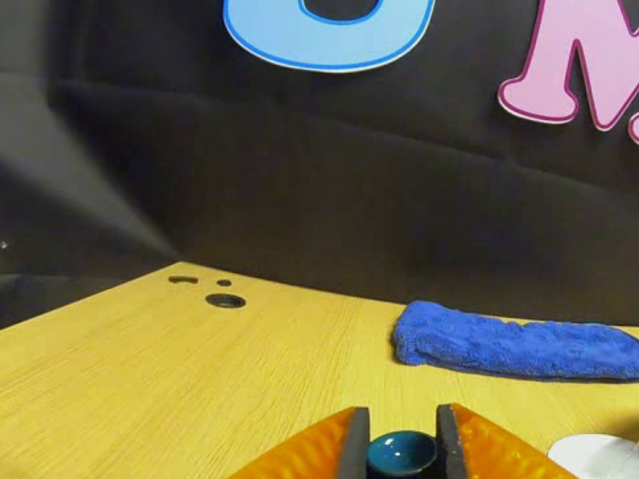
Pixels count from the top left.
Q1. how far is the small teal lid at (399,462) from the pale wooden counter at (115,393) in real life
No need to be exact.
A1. Looks like 26 cm.

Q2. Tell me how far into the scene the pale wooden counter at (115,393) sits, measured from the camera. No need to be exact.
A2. The depth is 29 cm.

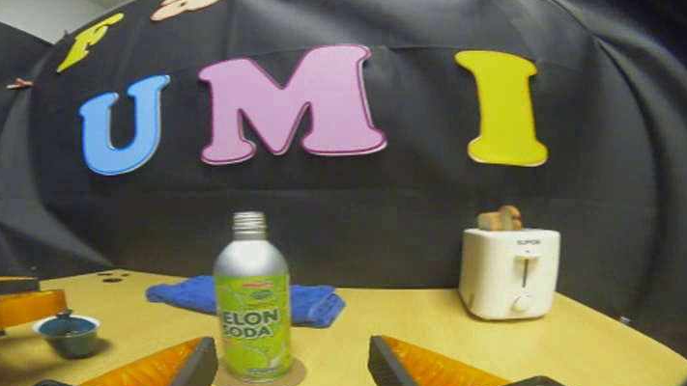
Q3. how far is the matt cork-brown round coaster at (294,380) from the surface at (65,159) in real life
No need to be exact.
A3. Looks like 88 cm.

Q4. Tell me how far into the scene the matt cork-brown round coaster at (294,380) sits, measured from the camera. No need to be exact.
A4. The depth is 23 cm.

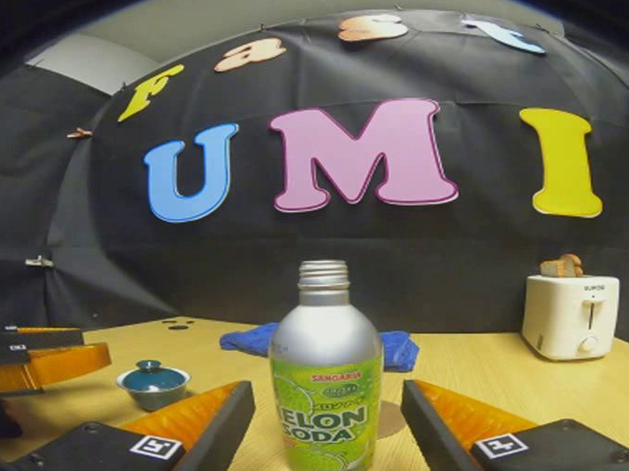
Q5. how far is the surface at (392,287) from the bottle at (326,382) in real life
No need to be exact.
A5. Looks like 47 cm.

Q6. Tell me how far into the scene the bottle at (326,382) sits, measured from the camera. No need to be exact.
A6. The depth is 13 cm.

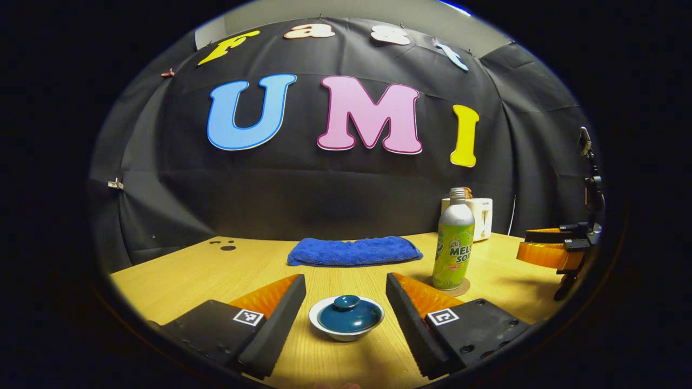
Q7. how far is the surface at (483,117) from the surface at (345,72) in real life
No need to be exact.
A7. Looks like 72 cm.

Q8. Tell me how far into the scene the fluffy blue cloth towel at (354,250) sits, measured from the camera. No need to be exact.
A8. The depth is 44 cm.

